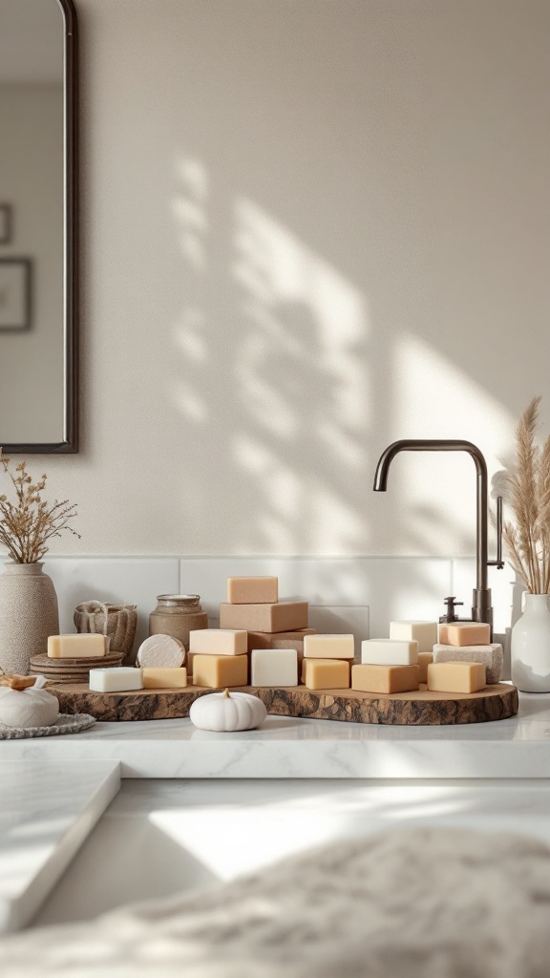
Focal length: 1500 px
From the image, estimate how long the stack of wooden coaster at pixel (72,667) really is.
The overall length of the stack of wooden coaster at pixel (72,667) works out to 0.12 m.
How wide must the gripper open to fit around the ceramic jar with lid at pixel (178,616)?
The span of the ceramic jar with lid at pixel (178,616) from edge to edge is 0.08 m.
Which of the ceramic jar with lid at pixel (178,616) and the white ceramic pumpkin at pixel (227,711) is the camera farther from?
Measured from the camera, the farther of the ceramic jar with lid at pixel (178,616) and the white ceramic pumpkin at pixel (227,711) is the ceramic jar with lid.
real length of the white ceramic pumpkin at pixel (227,711)?
The true length of the white ceramic pumpkin at pixel (227,711), not its pixel size, is 0.09 m.
What is the length of the wooden slab tray at pixel (303,702) at its widest or tallest, whichever is longer?
The estimate for the length of the wooden slab tray at pixel (303,702) is 0.57 m.
Estimate the distance between the camera and the stack of wooden coaster at pixel (72,667).
The distance between the lens and the stack of wooden coaster at pixel (72,667) is 1.95 m.
